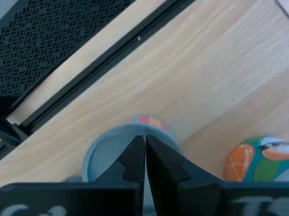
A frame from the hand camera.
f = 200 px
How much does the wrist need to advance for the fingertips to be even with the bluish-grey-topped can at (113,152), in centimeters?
1.3 centimeters forward.
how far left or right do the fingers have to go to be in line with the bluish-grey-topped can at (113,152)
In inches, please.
Approximately 0.7 inches left.
